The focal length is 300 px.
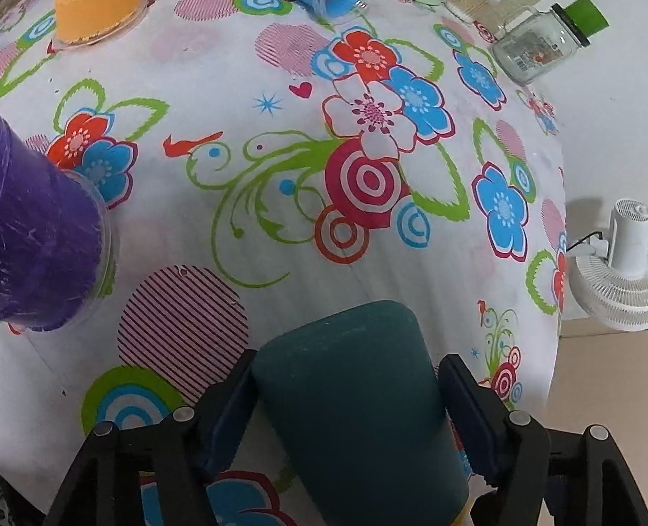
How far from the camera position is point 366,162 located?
0.170 m

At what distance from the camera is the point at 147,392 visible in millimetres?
105

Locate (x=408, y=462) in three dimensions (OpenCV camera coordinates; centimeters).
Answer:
(2.8, 6.9, 8.4)

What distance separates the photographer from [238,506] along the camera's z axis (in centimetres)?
10.5

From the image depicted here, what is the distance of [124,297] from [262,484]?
0.348 ft

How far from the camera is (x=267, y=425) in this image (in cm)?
12.1

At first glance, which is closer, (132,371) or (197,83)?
(132,371)

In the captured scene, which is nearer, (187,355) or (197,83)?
(187,355)

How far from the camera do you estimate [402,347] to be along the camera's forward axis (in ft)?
0.318

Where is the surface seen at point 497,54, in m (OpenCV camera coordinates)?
(0.237, -0.303, 0.295)

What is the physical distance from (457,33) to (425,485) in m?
0.452

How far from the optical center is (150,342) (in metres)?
0.111

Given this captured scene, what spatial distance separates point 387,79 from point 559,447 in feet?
0.797

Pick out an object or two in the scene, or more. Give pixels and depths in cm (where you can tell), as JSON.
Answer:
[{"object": "flowered tablecloth", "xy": [296, 208], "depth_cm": 14.8}, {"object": "glass jar", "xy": [535, 48]}, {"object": "purple cup", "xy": [23, 228]}]

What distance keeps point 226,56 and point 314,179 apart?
10.6 centimetres

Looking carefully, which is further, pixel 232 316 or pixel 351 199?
pixel 351 199

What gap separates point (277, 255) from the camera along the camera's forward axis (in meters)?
0.140

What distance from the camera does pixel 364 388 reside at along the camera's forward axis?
0.290 feet
